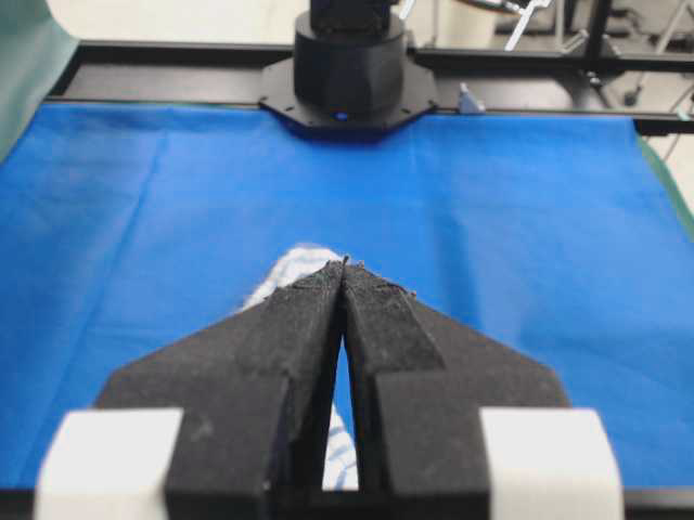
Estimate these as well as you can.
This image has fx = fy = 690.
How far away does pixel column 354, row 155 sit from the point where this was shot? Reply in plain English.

Close to 29.2 inches.

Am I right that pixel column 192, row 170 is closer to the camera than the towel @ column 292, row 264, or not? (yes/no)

no

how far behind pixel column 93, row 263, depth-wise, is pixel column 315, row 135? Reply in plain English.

That's about 7.2 inches.

